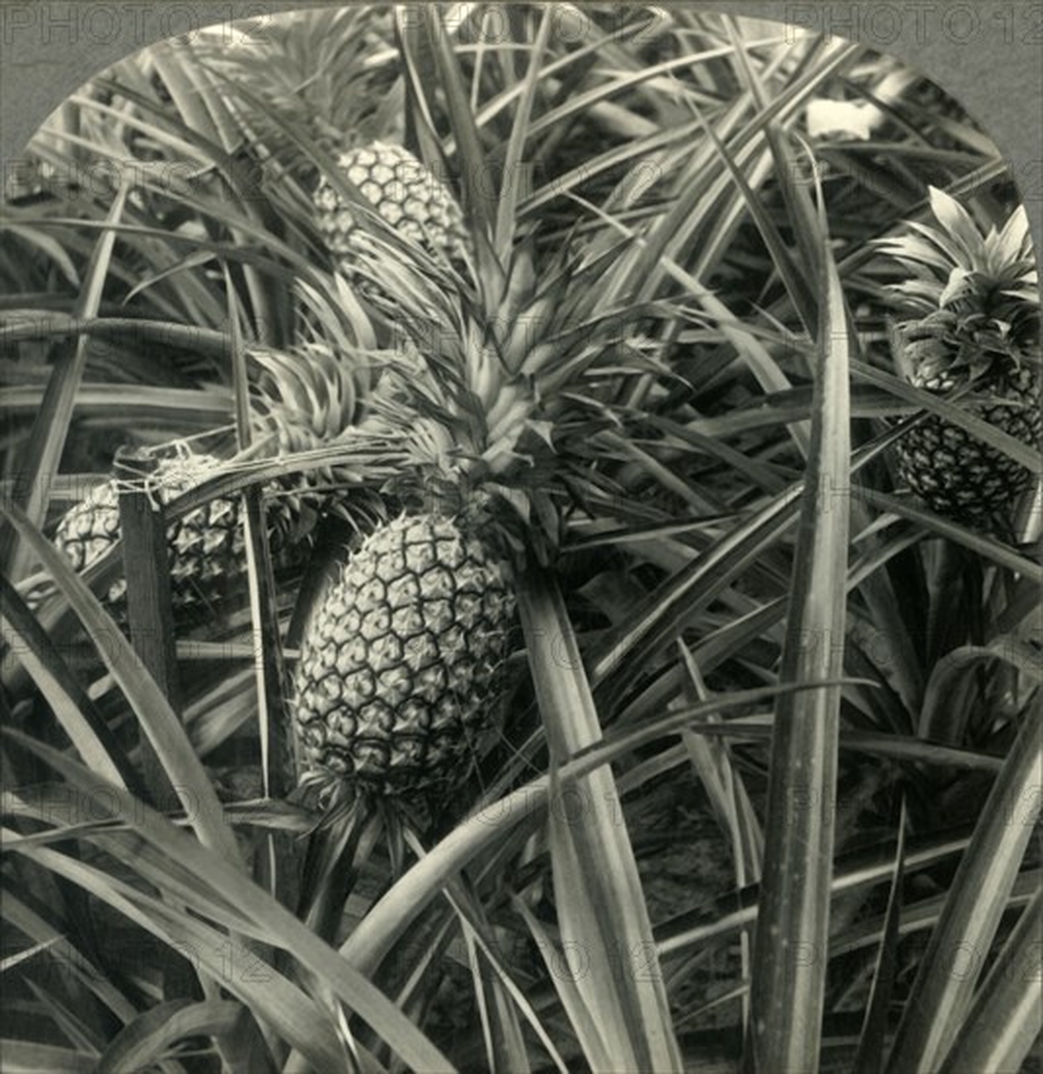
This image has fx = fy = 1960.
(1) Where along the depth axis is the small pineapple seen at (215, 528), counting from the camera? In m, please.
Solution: Approx. 1.25 m.
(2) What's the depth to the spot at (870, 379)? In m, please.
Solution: Approx. 1.27 m.
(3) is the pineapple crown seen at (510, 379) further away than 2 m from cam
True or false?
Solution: False.
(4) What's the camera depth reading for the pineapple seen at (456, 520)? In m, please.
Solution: Approx. 1.24 m.
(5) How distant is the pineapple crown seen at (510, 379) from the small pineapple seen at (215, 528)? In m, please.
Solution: Approx. 0.21 m.
